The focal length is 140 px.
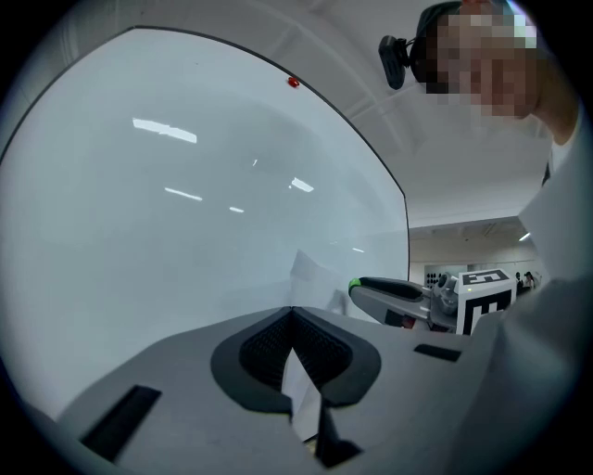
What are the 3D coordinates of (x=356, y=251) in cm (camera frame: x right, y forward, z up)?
(11.8, 26.2, -2.9)

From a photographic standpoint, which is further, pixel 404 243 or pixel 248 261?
pixel 404 243

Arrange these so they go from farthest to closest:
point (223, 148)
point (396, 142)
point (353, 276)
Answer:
point (396, 142)
point (353, 276)
point (223, 148)

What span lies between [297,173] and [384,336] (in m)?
0.205

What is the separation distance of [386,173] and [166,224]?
2.133 ft

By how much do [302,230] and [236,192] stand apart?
9.6cm

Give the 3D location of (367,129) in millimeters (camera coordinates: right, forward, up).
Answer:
(1113, 1733, 1692)

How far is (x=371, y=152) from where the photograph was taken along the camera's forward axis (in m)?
0.398

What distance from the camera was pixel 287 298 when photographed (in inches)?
6.50

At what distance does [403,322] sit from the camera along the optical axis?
0.373 feet

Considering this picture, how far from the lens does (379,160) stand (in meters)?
0.438

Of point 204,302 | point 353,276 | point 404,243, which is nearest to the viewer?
point 204,302

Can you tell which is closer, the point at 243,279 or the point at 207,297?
the point at 207,297

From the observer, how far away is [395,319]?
4.78 inches

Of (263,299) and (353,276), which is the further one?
(353,276)

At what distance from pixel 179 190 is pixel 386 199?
0.522 m

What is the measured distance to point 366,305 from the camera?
0.153 metres

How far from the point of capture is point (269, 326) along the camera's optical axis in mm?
74

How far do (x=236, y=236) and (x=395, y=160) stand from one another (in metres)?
2.763

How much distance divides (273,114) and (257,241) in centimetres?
20.3

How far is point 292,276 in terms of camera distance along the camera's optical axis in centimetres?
17.2

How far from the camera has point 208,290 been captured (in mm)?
116

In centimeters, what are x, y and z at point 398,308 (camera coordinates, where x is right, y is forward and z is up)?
(10.9, 11.9, -7.6)
